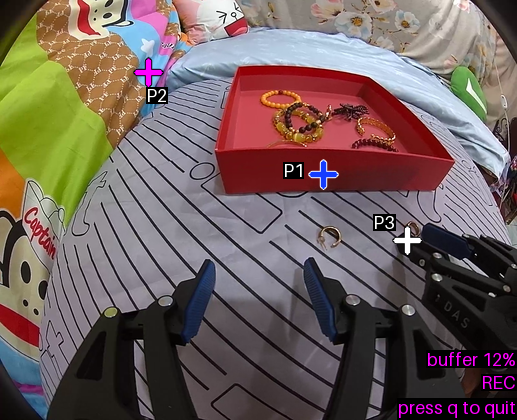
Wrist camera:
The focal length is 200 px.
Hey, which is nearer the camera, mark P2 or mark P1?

mark P1

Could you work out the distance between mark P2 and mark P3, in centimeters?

51 cm

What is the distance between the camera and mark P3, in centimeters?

13 cm

